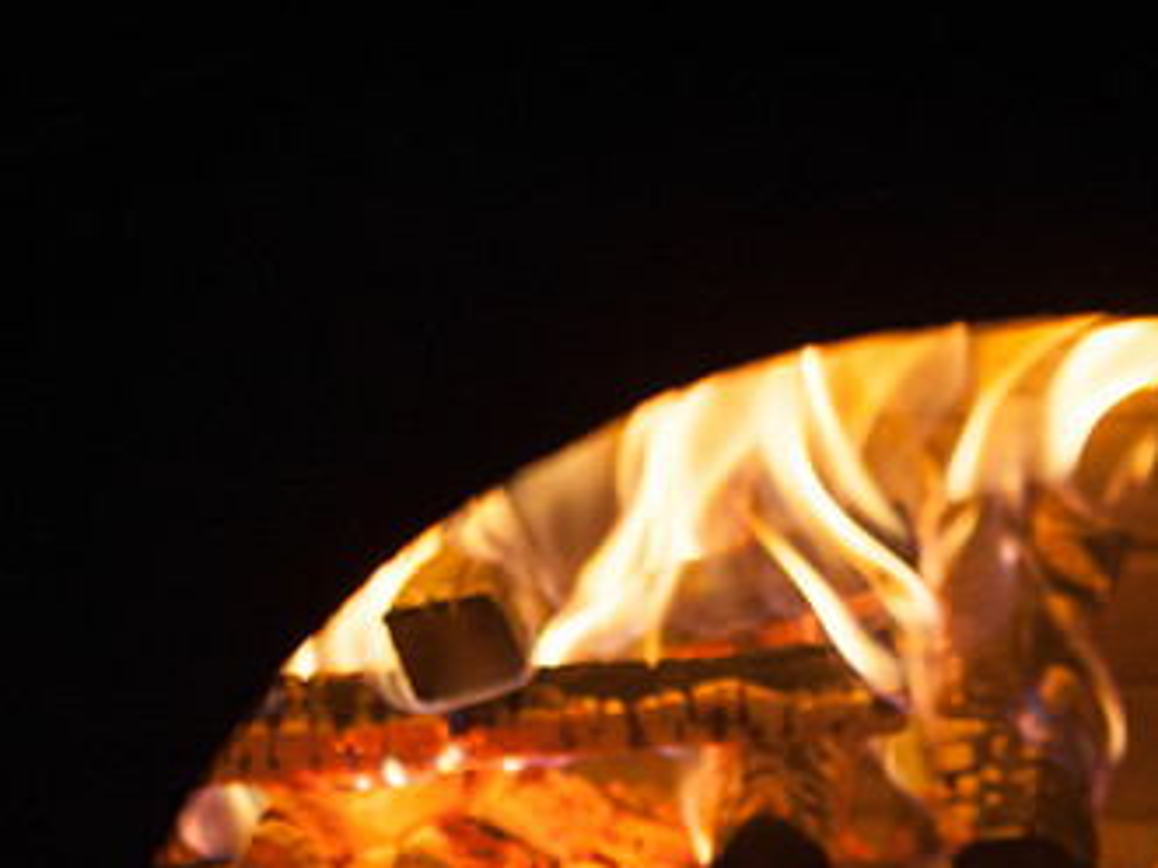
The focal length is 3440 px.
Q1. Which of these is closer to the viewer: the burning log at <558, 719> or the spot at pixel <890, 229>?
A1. The spot at pixel <890, 229>.

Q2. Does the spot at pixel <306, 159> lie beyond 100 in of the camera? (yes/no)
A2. No.

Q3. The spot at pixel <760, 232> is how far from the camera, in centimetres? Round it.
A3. ~121 cm.

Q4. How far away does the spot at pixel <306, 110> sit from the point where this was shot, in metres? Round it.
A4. ~1.17 m.

